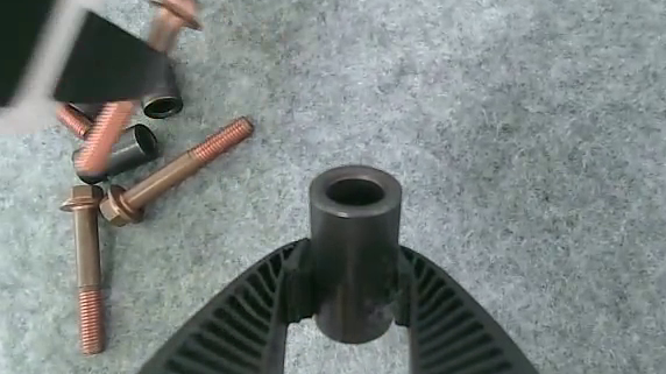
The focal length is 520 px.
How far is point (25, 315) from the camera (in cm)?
24.6
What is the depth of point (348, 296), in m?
0.116
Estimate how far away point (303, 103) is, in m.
0.243
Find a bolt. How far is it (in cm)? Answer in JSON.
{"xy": [84, 199], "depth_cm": 23.7}
